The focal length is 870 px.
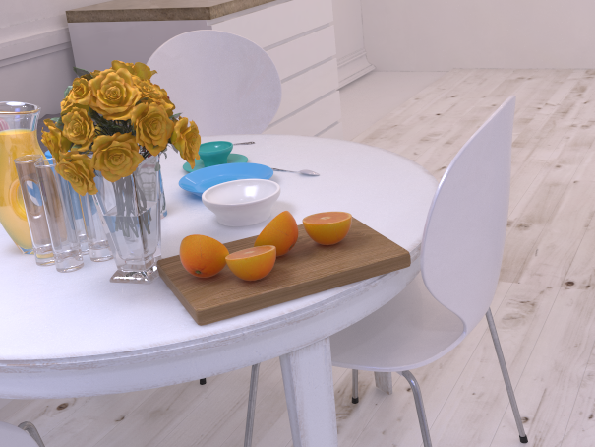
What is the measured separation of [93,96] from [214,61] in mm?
1352

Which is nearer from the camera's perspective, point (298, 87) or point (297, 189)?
point (297, 189)

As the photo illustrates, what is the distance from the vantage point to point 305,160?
1.95 metres

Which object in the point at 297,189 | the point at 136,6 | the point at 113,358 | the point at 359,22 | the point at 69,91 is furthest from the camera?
the point at 359,22

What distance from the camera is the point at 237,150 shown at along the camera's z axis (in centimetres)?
209

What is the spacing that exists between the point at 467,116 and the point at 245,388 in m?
2.78

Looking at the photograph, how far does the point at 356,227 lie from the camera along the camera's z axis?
1471mm

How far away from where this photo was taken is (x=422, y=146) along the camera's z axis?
4213 millimetres

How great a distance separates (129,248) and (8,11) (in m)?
2.15

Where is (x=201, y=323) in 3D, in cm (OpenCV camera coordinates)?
(-13, 14, 124)

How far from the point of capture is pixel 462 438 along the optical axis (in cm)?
198

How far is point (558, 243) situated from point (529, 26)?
301cm

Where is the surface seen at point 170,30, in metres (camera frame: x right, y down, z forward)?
(-0.47, -0.71, 3.23)

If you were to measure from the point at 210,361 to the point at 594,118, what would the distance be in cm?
361

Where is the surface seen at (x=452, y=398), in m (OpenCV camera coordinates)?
(0.38, 0.43, 2.13)

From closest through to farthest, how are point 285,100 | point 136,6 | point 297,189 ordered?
point 297,189 → point 136,6 → point 285,100

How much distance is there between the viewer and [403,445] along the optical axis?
198 cm

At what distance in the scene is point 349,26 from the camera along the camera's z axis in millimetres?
5901

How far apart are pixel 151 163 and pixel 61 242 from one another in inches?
8.6

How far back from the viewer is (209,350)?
4.09 ft

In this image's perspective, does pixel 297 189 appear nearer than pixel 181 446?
Yes

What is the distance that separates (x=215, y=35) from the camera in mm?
2579

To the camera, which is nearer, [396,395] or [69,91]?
[69,91]
